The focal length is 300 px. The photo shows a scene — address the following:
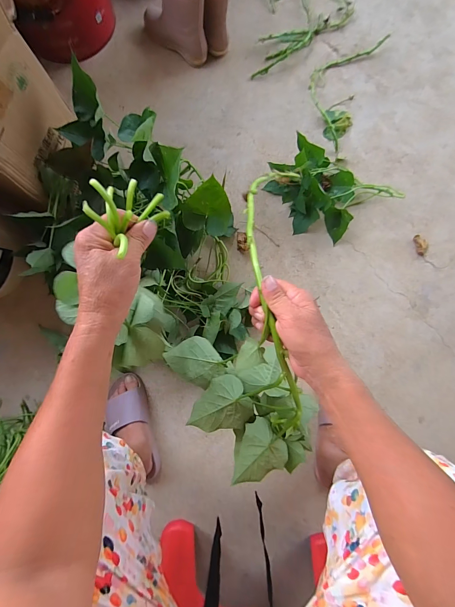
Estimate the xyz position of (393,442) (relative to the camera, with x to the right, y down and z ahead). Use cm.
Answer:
(14.0, 11.7, 25.6)

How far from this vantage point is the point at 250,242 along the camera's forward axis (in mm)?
351

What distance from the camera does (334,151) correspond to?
2.620ft

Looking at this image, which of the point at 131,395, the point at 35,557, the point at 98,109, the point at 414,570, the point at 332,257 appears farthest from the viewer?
the point at 332,257

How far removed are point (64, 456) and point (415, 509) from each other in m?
0.280

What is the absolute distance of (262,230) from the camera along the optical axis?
77.8 centimetres

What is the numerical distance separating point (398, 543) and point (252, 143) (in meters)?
0.847

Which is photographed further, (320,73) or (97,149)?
(320,73)

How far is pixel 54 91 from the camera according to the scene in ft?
1.971

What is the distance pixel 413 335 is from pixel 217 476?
0.568 m

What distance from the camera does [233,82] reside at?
2.717 feet

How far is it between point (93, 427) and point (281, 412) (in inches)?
10.68

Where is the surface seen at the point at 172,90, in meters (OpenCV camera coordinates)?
(-0.152, -0.589, 0.839)

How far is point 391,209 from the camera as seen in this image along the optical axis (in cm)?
78.0

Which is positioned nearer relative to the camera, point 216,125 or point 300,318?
point 300,318

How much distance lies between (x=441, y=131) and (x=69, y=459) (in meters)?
1.062

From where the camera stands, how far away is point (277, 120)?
82.6 centimetres

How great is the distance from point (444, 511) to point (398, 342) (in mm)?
559

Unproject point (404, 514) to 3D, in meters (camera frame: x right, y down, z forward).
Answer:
(0.141, 0.168, 0.241)

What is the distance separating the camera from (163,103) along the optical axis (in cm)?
83.5

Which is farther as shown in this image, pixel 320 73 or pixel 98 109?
pixel 320 73

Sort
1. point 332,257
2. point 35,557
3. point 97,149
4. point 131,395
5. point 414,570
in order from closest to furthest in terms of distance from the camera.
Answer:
point 35,557
point 414,570
point 97,149
point 131,395
point 332,257

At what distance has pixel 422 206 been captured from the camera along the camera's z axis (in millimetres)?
772
